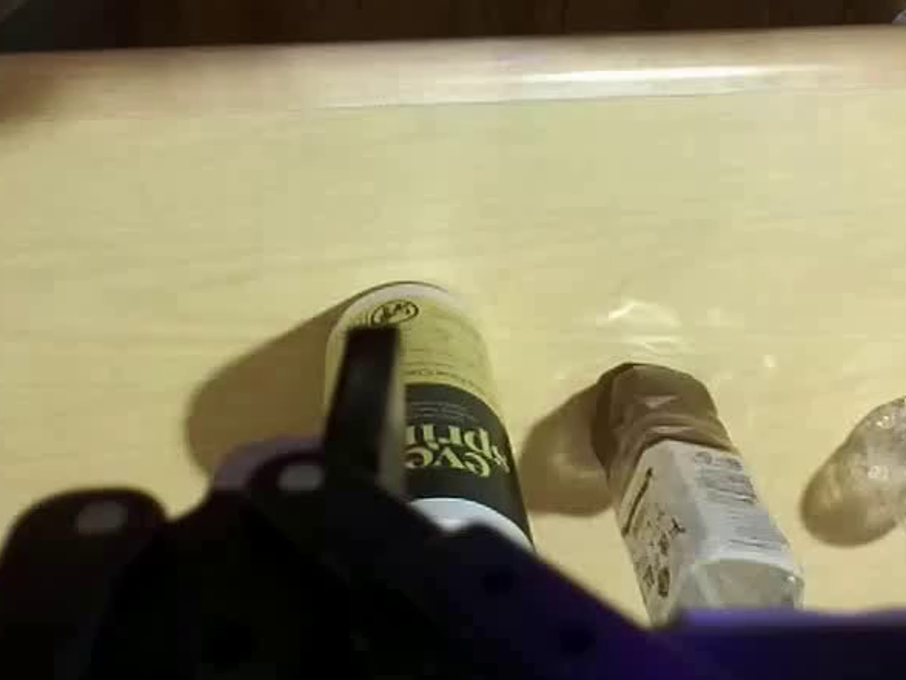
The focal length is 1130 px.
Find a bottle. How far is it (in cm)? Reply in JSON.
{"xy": [706, 543], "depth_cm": 47.9}
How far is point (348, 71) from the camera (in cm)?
54.0
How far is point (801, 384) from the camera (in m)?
0.640
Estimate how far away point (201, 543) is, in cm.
11.2
